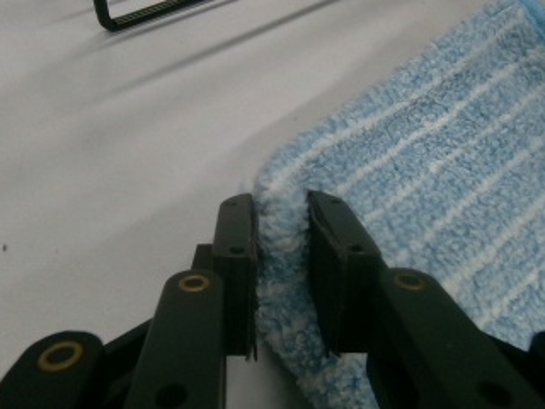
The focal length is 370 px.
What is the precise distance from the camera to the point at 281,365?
0.089m

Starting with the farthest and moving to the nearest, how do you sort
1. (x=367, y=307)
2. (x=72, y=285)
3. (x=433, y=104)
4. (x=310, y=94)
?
1. (x=310, y=94)
2. (x=433, y=104)
3. (x=72, y=285)
4. (x=367, y=307)

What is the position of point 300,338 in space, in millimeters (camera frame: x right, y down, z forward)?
(6, 31, 85)

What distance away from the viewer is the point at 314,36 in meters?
0.162

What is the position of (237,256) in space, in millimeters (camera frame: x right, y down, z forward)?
(-7, 10, 70)

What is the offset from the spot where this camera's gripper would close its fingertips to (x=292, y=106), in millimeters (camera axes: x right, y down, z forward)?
(7, -45, 28)

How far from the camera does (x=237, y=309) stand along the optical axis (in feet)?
0.234

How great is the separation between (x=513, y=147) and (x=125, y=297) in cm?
12.3

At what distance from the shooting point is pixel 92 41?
13.0 centimetres

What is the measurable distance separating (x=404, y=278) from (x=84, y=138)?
0.335 feet

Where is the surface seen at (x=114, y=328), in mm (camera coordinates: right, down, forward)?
(-42, 33, 95)

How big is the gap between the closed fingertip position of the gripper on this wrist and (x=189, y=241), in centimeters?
2.6

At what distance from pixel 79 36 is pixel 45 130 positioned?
0.138ft

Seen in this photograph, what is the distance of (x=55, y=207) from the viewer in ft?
0.340

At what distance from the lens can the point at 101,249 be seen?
10.2cm

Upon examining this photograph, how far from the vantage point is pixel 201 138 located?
12.6 centimetres

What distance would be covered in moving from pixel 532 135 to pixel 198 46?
0.388 feet

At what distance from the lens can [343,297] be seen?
0.238ft

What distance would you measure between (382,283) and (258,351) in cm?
4.1

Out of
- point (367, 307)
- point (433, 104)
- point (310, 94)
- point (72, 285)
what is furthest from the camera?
point (310, 94)

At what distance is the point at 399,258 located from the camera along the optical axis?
3.95 inches

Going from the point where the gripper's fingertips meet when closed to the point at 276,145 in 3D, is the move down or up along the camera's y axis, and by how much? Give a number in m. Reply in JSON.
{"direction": "up", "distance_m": 0.029}

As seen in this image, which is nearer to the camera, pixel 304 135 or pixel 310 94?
pixel 304 135

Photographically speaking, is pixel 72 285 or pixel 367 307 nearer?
pixel 367 307

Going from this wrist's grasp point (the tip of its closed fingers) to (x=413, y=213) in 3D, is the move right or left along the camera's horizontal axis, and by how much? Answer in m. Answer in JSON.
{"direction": "right", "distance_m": 0.038}

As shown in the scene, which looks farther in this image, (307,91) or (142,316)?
(307,91)

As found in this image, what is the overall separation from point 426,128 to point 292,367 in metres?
0.079
